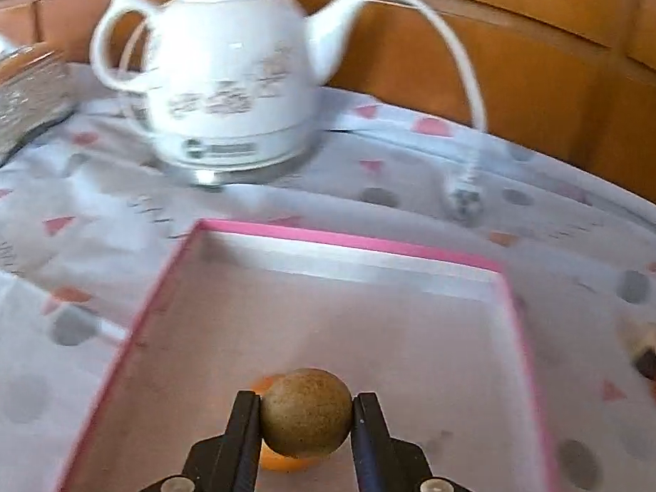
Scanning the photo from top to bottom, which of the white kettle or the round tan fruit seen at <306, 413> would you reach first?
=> The white kettle.
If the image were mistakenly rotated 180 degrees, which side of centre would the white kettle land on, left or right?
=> Right.
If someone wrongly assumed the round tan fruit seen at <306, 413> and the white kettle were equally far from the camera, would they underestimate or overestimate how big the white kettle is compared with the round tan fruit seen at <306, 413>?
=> Underestimate.
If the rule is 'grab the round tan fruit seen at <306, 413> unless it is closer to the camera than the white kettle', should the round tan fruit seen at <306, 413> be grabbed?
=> No.
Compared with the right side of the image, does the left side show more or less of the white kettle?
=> More.
